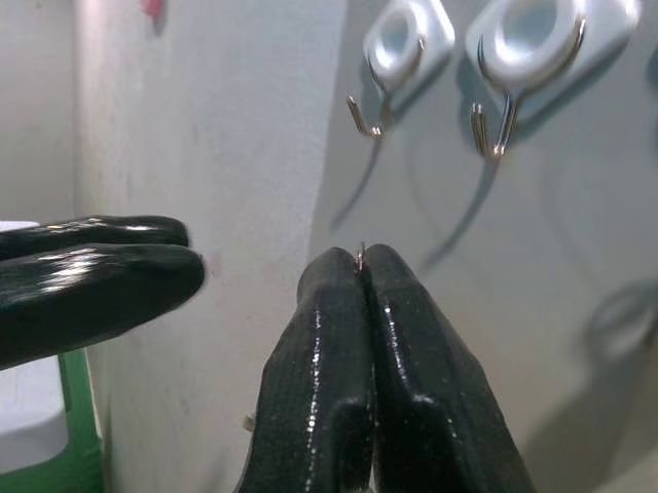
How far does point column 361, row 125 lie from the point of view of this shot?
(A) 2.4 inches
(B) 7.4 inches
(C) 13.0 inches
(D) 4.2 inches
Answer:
(B)
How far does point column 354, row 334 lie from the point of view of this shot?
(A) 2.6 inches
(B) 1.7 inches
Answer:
(A)
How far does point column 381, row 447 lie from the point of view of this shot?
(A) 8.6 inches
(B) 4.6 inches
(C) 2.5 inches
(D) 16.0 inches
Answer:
(C)
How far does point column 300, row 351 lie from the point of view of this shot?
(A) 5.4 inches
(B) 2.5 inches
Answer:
(B)
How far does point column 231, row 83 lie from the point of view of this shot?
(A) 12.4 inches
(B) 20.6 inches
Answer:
(A)
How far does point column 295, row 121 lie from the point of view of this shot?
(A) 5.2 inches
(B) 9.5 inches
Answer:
(B)
